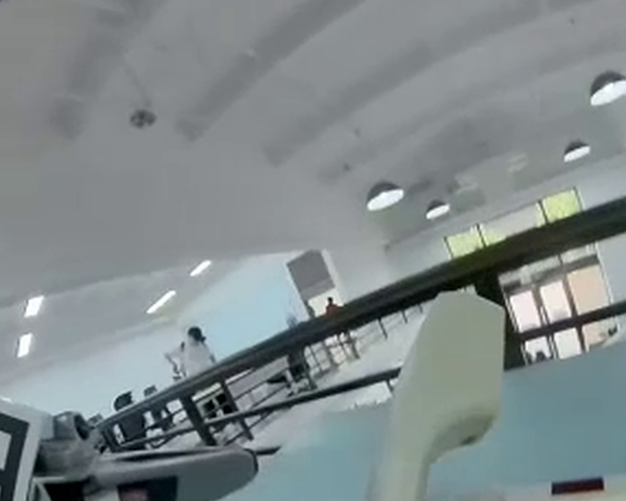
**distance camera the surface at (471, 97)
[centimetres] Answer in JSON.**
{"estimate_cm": 472}

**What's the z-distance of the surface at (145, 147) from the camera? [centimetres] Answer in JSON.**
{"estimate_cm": 389}

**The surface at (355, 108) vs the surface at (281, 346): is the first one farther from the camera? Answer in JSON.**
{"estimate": true}

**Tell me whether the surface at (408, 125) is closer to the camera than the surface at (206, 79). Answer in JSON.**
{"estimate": false}

